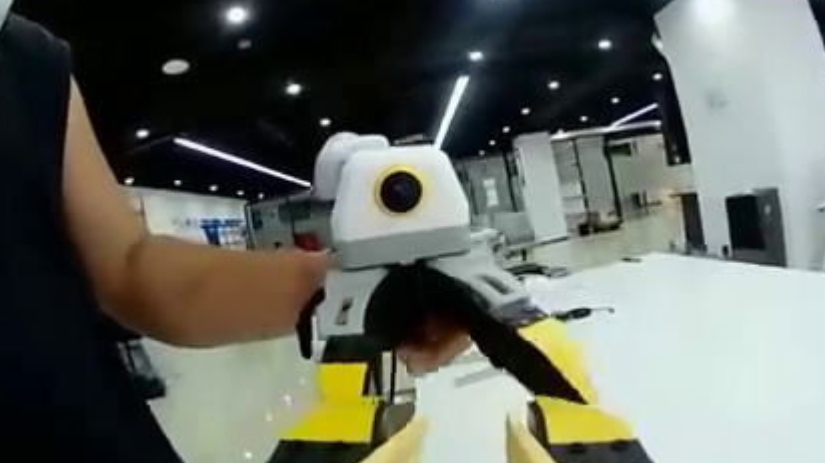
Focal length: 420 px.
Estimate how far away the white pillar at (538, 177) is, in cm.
569.4
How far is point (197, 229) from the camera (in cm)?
568.0
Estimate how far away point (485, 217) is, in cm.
589.3
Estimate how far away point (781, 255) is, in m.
2.275
